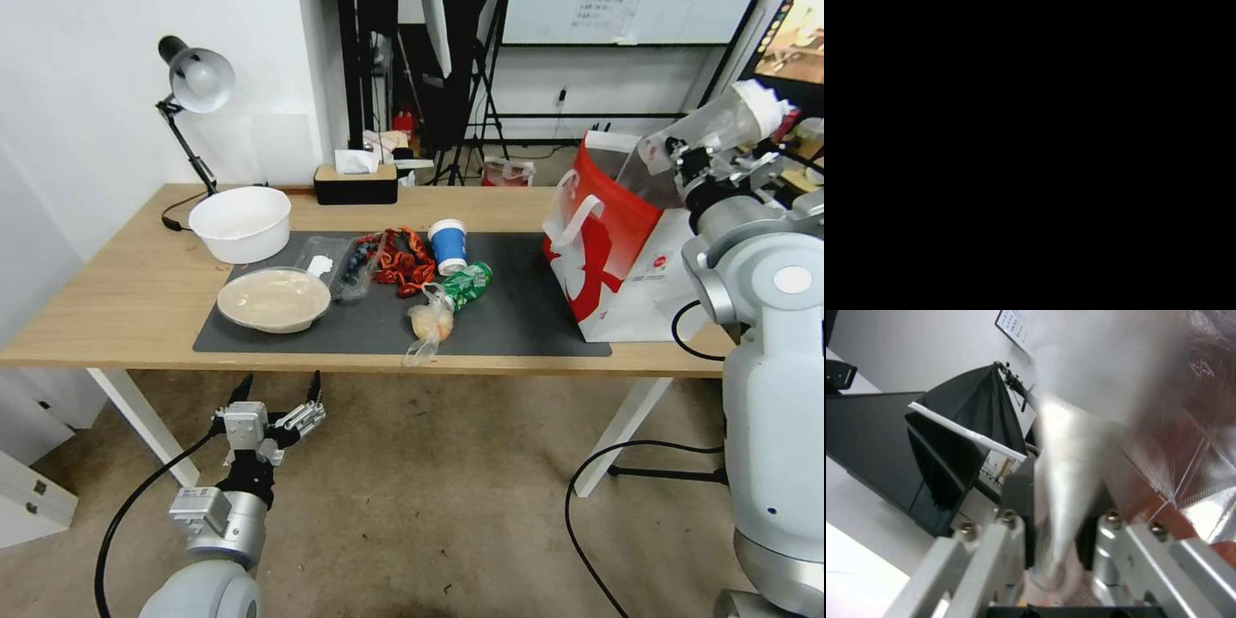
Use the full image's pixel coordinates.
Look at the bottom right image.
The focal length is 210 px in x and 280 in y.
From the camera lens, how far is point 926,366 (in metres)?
2.446

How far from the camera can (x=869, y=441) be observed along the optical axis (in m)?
0.766

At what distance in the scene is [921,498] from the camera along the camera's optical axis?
77.4 centimetres

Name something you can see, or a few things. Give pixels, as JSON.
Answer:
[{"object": "cup", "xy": [1065, 451]}]

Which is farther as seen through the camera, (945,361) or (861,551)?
(945,361)

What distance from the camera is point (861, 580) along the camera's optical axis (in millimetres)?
728

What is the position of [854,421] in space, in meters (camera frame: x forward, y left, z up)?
(0.776, 0.674, 0.128)

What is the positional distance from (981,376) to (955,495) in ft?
1.859

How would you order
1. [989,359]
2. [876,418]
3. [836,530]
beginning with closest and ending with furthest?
[836,530] → [876,418] → [989,359]

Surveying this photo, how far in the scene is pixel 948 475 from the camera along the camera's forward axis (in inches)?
37.75

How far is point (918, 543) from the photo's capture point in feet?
2.727

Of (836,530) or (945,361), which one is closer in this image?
(836,530)

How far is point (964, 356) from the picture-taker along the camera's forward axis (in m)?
2.384

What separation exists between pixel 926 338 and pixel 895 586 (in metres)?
2.283

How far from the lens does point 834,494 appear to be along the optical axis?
0.744m

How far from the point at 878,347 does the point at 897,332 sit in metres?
0.285

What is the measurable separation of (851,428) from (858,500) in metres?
0.204

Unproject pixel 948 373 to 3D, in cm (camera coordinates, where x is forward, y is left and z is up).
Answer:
(244.3, 99.5, 82.2)
